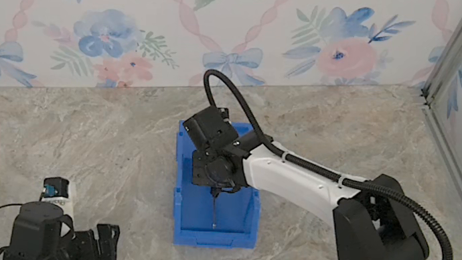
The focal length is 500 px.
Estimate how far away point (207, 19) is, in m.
1.110
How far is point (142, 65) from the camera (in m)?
1.203
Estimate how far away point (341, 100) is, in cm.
120.8
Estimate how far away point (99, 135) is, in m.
1.138
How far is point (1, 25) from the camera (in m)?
1.119
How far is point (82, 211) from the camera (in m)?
1.015
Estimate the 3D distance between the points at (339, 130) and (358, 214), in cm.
61.9
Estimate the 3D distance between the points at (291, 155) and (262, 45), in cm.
54.0
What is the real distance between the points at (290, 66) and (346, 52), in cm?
13.2
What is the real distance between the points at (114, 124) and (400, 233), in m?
0.704
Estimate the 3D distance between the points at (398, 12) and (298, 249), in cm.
56.8
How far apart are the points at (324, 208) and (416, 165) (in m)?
0.585
